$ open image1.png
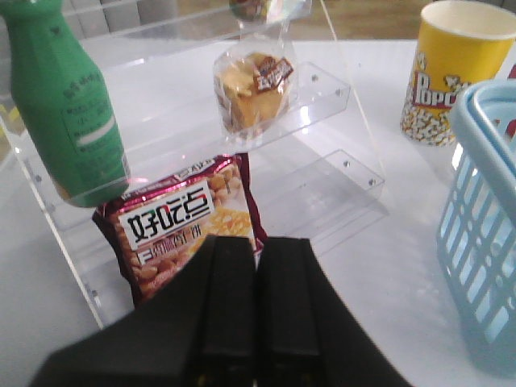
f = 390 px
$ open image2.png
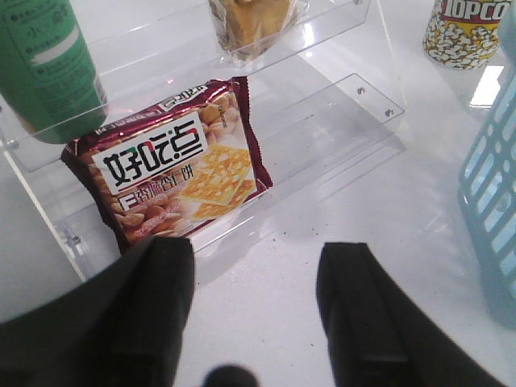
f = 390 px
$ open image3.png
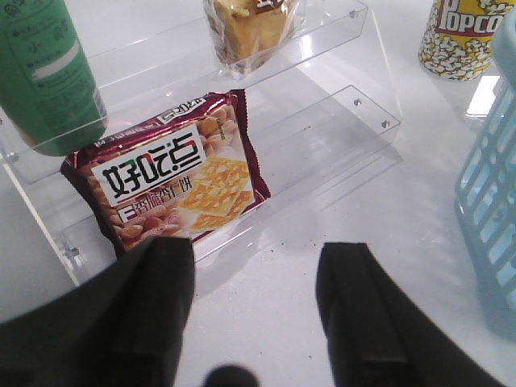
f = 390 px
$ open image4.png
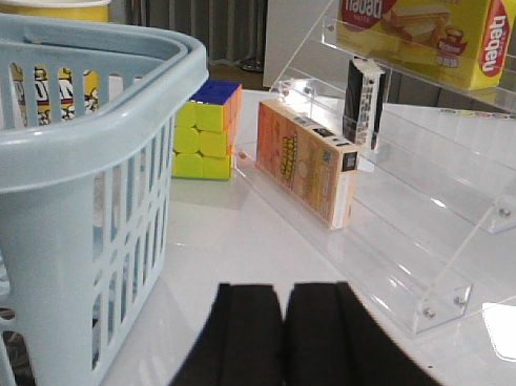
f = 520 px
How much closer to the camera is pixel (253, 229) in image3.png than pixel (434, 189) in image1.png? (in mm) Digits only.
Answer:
136
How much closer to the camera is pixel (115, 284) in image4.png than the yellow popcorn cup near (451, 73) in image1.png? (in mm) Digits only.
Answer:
192
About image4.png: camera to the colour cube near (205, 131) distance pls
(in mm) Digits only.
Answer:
551
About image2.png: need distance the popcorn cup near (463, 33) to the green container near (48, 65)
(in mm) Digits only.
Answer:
449
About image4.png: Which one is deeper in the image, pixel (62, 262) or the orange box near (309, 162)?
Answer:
orange box near (309, 162)
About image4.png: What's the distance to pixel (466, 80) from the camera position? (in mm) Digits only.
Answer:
432
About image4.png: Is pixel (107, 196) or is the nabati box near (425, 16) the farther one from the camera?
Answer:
nabati box near (425, 16)
